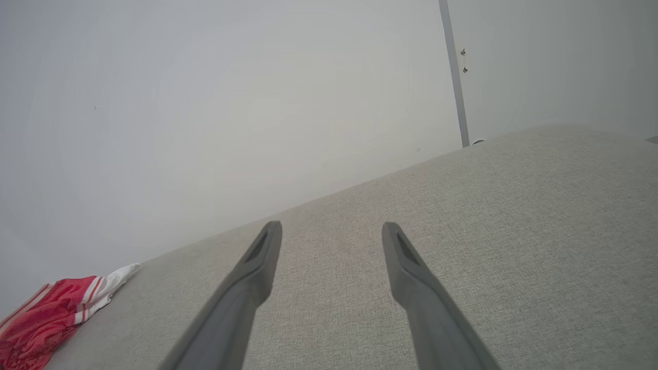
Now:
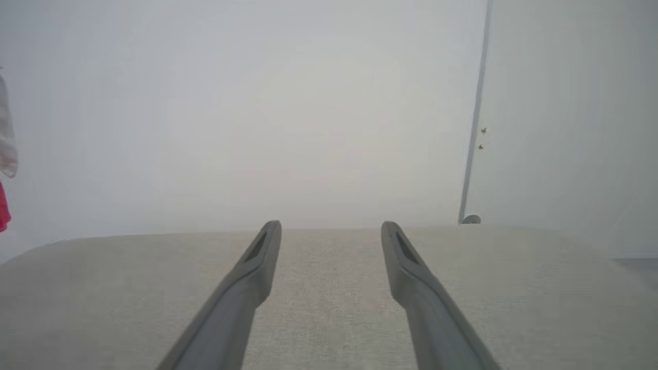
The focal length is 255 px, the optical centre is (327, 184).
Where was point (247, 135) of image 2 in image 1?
[241, 130]
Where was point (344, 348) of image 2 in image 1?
[367, 270]
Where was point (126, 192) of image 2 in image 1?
[155, 216]
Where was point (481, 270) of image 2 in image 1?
[483, 175]
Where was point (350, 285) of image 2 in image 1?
[364, 223]
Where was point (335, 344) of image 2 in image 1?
[359, 269]
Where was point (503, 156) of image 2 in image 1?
[489, 71]
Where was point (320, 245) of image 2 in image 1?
[332, 202]
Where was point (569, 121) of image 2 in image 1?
[546, 12]
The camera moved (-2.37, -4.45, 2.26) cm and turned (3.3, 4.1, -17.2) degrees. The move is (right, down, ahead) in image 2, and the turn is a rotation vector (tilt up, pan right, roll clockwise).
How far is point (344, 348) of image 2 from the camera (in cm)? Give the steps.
In image 1: (367, 270)
Lens distortion: small
Corrected for the turn = (367, 270) rotated by (-3.3, -4.1, 17.2) degrees = (320, 291)
Shift in y = 291 - 348 = -57 px
Pixels from centre = 291 - 184 = 107 px
Depth = (focal length × move down - pixels from centre × move ahead) / shift = (255 × (-4.45) - 107 × 2.26) / (-57) = (-1134.75 - 241.82) / (-57) = -1376.57 / (-57) = 24.2 cm
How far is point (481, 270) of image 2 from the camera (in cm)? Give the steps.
In image 1: (483, 175)
Lens distortion: small
Corrected for the turn = (483, 175) rotated by (-3.3, -4.1, 17.2) degrees = (454, 232)
Shift in y = 232 - 270 = -38 px
Pixels from centre = 232 - 184 = 48 px
Depth = (focal length × move down - pixels from centre × move ahead) / shift = (255 × (-4.45) - 48 × 2.26) / (-38) = (-1134.75 - 108.48) / (-38) = -1243.23 / (-38) = 32.7 cm
